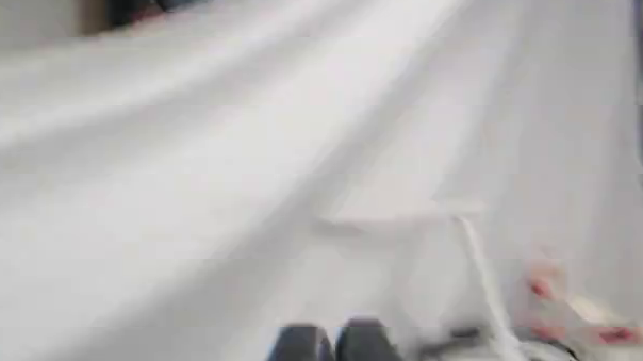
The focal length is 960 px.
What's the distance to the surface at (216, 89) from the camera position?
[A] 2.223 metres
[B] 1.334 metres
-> [B]
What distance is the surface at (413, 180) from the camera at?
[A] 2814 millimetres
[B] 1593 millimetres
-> [B]
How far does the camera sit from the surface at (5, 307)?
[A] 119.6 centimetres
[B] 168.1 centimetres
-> [A]
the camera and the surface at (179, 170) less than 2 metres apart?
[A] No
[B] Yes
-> [B]
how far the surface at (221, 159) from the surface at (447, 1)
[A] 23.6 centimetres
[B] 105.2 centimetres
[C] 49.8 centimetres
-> [C]
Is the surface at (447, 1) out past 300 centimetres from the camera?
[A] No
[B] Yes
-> [A]
